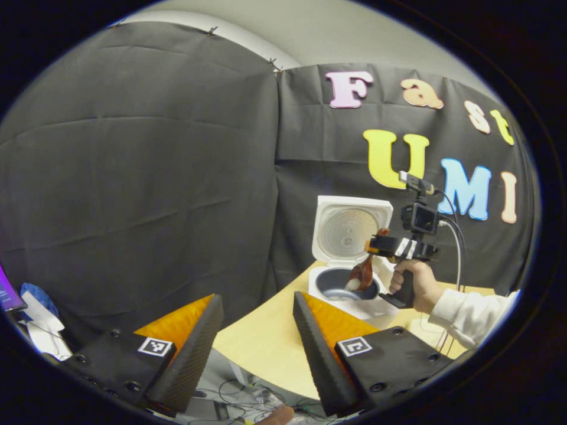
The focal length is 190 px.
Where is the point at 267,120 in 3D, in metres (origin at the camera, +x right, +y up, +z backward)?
(-0.084, 0.659, -1.058)

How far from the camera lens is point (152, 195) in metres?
0.554

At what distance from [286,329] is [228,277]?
1.820 ft

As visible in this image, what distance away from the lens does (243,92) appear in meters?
0.855

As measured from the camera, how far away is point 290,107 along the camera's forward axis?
3.686 ft

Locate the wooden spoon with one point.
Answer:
(361, 273)

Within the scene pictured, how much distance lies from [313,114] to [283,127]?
0.780 feet

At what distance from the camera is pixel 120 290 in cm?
43.9

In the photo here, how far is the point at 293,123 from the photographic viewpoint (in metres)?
1.126

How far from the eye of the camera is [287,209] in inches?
47.24

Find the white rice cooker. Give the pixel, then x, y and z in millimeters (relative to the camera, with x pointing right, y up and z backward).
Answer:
(345, 295), at (240, -345, -614)

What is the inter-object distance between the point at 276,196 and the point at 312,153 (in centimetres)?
38.6

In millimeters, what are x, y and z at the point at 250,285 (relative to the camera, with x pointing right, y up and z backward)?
(-199, -525, -1087)

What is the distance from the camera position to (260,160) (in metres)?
1.051

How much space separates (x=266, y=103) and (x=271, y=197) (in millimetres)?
713

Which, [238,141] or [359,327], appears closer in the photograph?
[359,327]

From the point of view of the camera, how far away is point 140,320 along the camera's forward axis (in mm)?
489

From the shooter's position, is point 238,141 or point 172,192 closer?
point 172,192

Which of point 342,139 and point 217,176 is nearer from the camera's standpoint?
point 217,176
